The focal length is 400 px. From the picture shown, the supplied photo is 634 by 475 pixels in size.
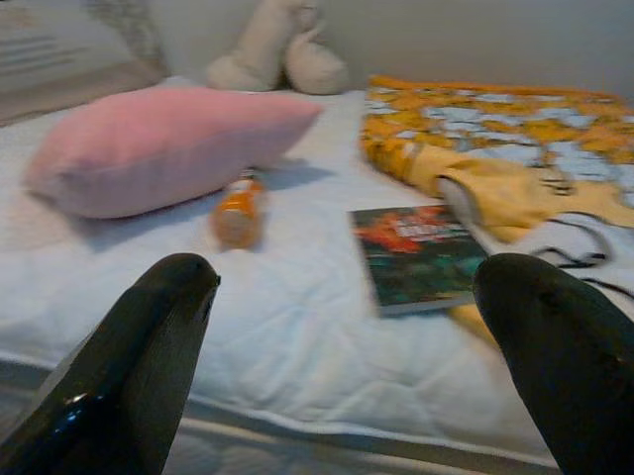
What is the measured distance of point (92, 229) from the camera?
1.711ft

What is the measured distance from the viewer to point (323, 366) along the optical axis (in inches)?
14.76

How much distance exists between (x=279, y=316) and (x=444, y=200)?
12.58 inches

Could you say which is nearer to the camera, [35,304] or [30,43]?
[35,304]

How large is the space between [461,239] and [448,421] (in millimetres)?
210

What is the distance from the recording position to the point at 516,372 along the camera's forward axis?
0.088 metres

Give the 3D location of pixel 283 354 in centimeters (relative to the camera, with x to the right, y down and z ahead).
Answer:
(-3.2, 11.4, 38.6)

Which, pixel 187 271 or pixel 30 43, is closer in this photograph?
pixel 187 271

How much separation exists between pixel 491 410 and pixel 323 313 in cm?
17.2

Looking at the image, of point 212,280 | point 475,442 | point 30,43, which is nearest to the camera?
point 212,280

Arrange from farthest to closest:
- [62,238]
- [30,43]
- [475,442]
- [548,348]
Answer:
1. [30,43]
2. [62,238]
3. [475,442]
4. [548,348]

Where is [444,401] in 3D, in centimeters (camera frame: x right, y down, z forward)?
(11.0, 14.4, 35.1)

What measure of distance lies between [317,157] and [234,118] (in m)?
0.242

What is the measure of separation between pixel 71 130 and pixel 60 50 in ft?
2.717

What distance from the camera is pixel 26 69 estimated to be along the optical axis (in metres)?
1.006

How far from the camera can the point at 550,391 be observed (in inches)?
3.01

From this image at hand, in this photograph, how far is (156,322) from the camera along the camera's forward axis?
0.069 metres

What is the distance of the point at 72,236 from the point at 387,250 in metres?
0.393

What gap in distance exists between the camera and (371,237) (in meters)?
0.500

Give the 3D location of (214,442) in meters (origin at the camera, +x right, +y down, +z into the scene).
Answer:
(-0.101, 0.205, 0.401)

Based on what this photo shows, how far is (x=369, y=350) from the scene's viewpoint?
377mm

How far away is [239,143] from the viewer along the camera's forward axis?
573 millimetres

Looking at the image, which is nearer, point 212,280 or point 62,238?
point 212,280
